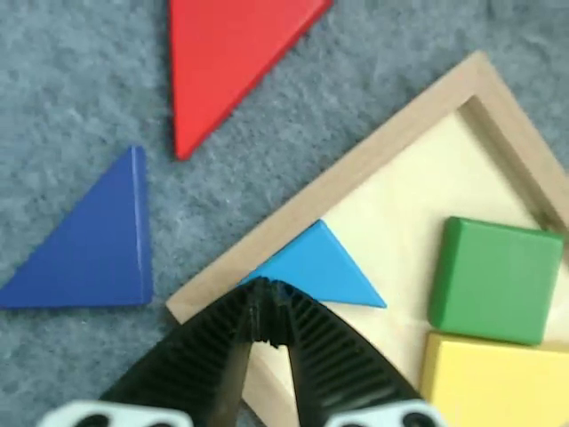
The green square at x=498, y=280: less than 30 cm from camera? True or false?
True

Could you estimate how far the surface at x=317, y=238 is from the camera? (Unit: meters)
Depth: 0.123 m.

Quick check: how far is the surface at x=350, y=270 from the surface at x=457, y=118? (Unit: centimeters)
Just about 5.9 cm.

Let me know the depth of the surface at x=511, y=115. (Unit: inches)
I'd estimate 4.8 in.

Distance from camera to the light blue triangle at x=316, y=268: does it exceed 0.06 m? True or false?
True

